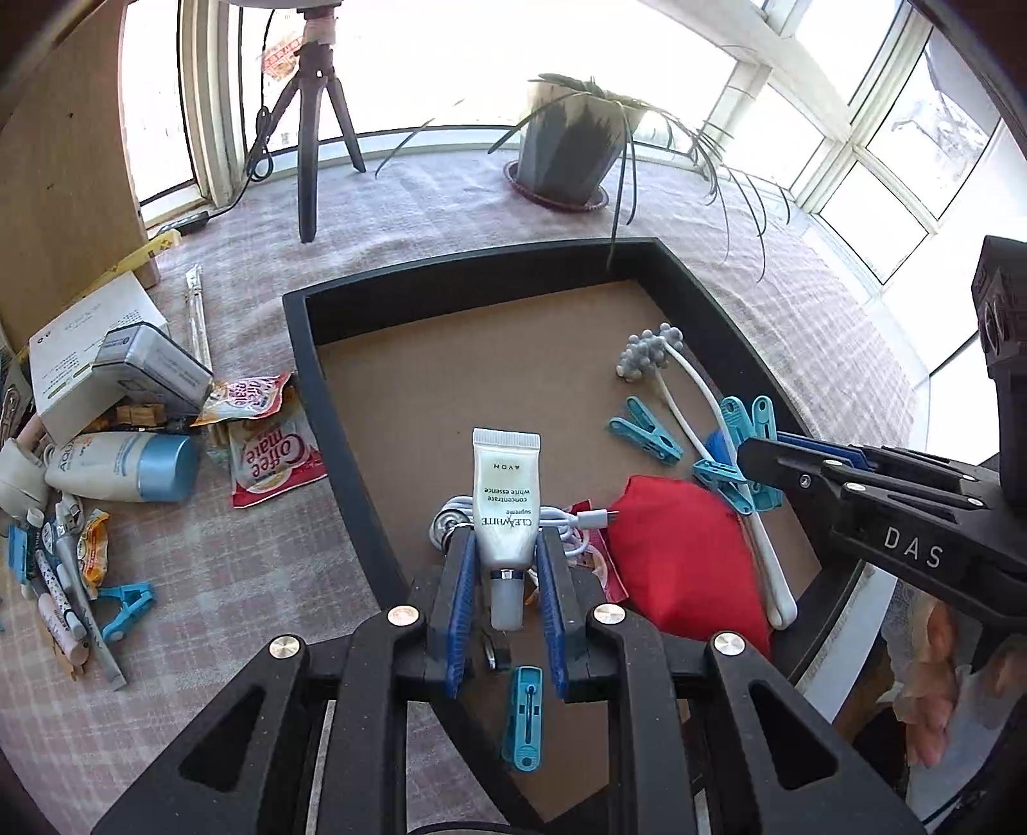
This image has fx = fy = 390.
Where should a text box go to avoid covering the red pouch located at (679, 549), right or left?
left
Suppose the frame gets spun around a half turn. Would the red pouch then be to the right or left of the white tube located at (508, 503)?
left
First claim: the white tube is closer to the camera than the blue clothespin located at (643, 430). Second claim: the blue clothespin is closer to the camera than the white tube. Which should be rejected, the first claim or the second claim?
the second claim
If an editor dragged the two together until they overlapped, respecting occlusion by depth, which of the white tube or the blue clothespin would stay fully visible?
the white tube
